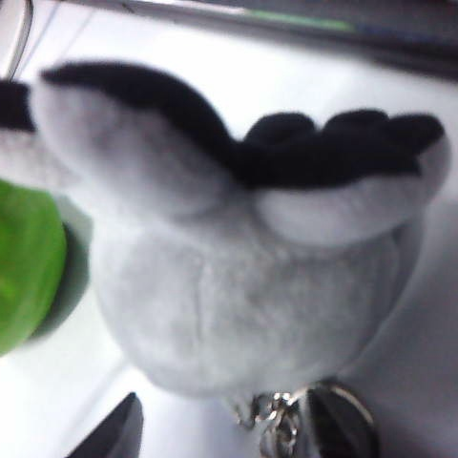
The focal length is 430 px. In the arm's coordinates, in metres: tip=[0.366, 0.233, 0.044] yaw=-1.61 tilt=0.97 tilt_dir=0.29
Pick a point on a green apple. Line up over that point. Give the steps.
Green apple: pixel (10, 253)
Going straight down, the gripper lands at: (224, 396)
Offset right in the picture ≈ -0.067 m
Offset up in the picture ≈ 0.037 m
Picture right, in the arm's axes = (cos(yaw), sin(yaw)) = (cos(-1.61), sin(-1.61)) = (-0.039, -0.999)
Picture up, in the arm's axes = (-sin(yaw), cos(yaw)) = (0.999, -0.039)
Move = offset right * picture right + offset up * picture up = -0.067 * (-0.039, -0.999) + 0.037 * (0.999, -0.039) = (0.040, 0.065) m
New position = tip + move = (0.366, 0.233) + (0.040, 0.065) = (0.406, 0.298) m
Distance to move = sqrt(0.040^2 + 0.065^2) = 0.076 m
Lined up before the move (within 0.02 m)? 0.076 >= 0.02, so no
